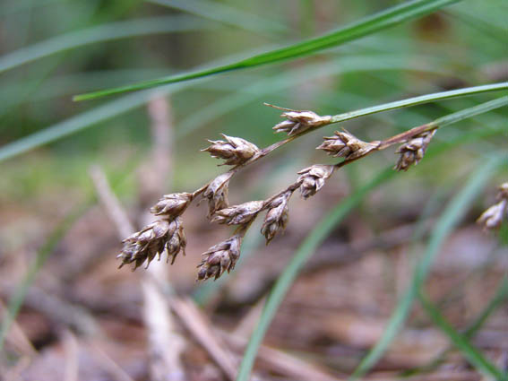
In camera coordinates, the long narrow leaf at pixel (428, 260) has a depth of 10.8 cm.
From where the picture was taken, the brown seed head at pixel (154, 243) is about 7.7 cm away.
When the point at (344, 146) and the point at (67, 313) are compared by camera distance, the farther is the point at (67, 313).
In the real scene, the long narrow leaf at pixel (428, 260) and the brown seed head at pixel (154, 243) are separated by 5.1 cm, point to point.
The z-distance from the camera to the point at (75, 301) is 15.0 cm.
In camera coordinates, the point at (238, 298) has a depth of 15.9 cm.
